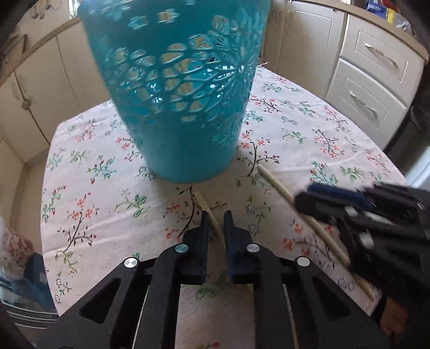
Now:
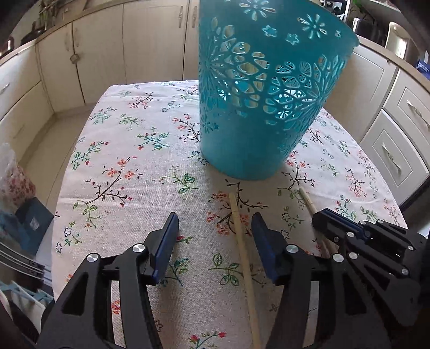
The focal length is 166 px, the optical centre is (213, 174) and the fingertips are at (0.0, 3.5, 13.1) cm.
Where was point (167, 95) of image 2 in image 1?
[108, 116]
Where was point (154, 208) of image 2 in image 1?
[116, 240]
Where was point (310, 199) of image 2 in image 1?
[276, 179]
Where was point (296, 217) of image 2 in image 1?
[263, 204]
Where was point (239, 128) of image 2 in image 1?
[161, 136]
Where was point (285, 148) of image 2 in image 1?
[224, 136]
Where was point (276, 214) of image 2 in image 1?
[239, 209]
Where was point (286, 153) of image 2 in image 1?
[230, 140]
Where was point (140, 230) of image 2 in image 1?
[110, 264]
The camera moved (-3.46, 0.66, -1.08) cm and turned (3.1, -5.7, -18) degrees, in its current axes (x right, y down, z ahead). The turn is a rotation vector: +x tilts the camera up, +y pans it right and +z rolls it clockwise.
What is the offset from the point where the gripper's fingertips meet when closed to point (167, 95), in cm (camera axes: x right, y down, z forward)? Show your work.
Same point in image 1: (108, 116)
Lens distortion: too large to triangulate
Depth ~ 25.2 cm
Right of the camera ~ -7.9 cm
Down from the camera ~ -13.5 cm
From the fingertips = (right, down, depth) - fingertips = (-7.9, -13.5, 25.2) - (0.0, 3.5, 13.1) = (-7.9, -17.0, 12.1) cm
Between the fingers? no
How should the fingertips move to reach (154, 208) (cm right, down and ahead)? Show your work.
Same point in image 1: (116, 240)
Lens distortion: too large to triangulate
Depth ~ 13.0 cm
Right of the camera ~ -5.0 cm
Down from the camera ~ 2.9 cm
From the fingertips = (right, down, depth) - fingertips = (-5.0, 2.9, 13.0) - (0.0, 3.5, 13.1) = (-5.0, -0.6, -0.1) cm
Between the fingers? maybe
